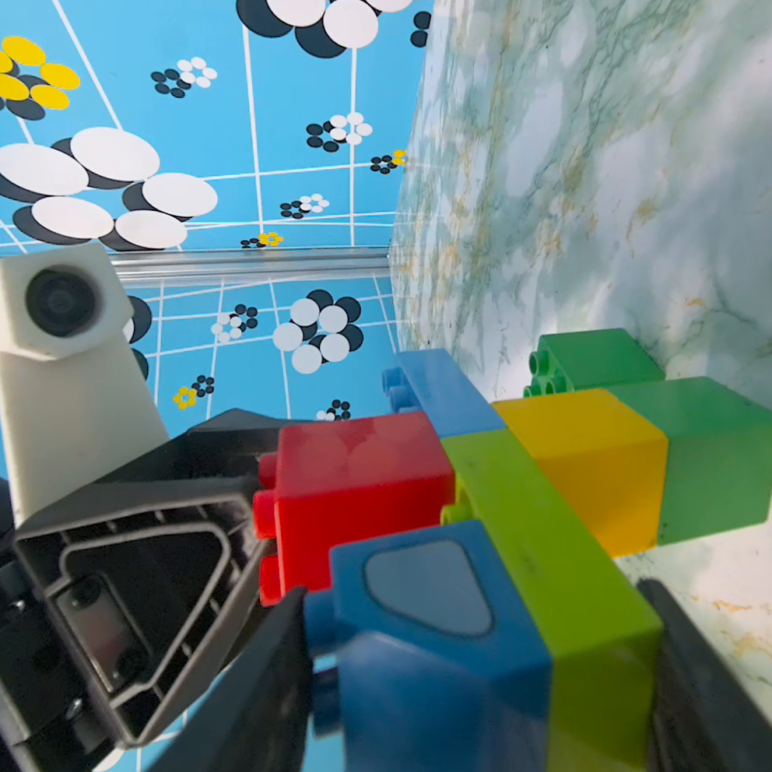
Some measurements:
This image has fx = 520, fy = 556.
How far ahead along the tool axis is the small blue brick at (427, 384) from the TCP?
Approximately 7.1 centimetres

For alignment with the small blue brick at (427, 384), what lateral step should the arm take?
0.9 centimetres left

